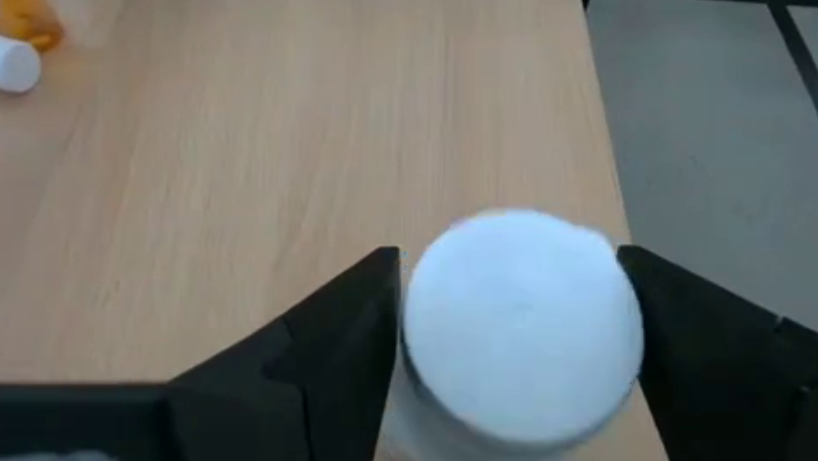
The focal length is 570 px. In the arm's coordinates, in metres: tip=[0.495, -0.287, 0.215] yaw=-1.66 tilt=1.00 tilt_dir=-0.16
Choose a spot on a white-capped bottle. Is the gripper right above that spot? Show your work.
White-capped bottle: at (522, 325)
Spot straight below the gripper: (508, 267)
Offset right in the picture ≈ -0.001 m
Offset up in the picture ≈ -0.017 m
Picture right, in the arm's axes = (cos(yaw), sin(yaw)) = (cos(-1.66), sin(-1.66)) = (-0.089, -0.996)
Picture up, in the arm's axes = (-sin(yaw), cos(yaw)) = (0.996, -0.089)
Move = offset right × picture right + offset up × picture up = -0.001 × (-0.089, -0.996) + (-0.017) × (0.996, -0.089) = (-0.017, 0.003) m
Goal = tip + move = (0.495, -0.287) + (-0.017, 0.003) = (0.478, -0.284) m
Length of the move = √((-0.017)² + 0.003²) = 0.017 m
Lined up (within 0.02 m)? 0.017 < 0.02, so yes
